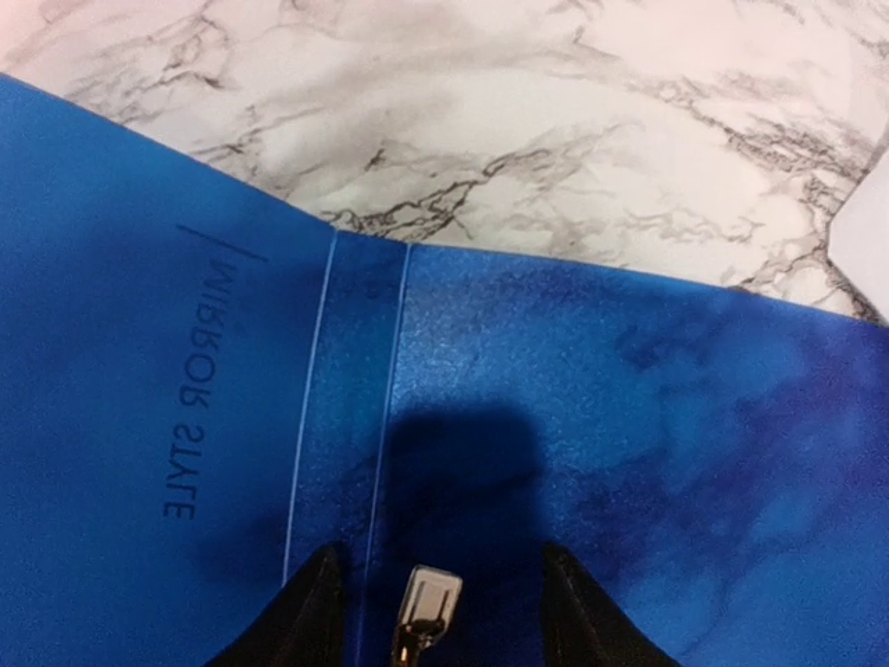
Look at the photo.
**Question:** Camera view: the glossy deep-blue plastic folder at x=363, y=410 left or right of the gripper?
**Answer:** Left for the glossy deep-blue plastic folder at x=363, y=410.

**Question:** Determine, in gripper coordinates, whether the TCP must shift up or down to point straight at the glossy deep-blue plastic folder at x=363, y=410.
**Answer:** The gripper should go up.

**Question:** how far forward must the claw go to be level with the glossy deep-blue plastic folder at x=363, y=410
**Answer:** Around 27 mm to go.

